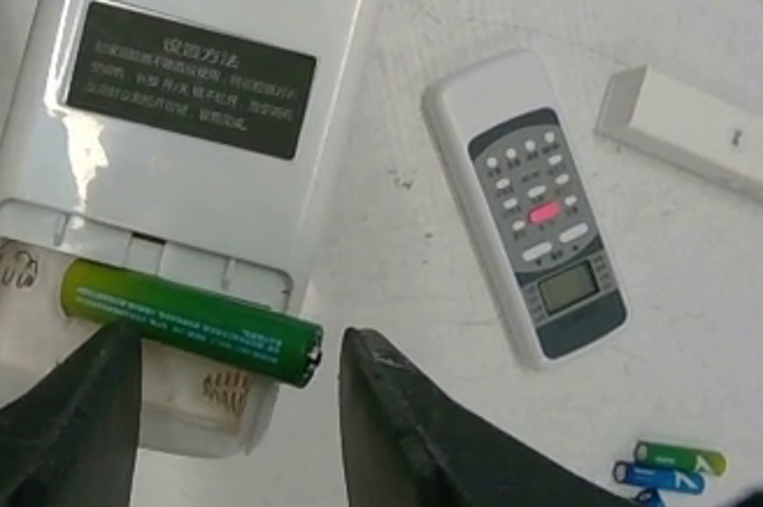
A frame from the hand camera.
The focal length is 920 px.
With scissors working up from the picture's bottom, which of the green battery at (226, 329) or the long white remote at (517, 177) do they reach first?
The green battery
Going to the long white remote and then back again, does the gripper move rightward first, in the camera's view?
Yes
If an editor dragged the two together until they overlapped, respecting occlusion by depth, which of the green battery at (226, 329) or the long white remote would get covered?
The long white remote
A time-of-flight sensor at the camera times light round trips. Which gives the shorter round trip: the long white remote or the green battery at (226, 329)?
The green battery
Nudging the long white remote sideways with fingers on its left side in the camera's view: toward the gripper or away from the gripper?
Away from the gripper
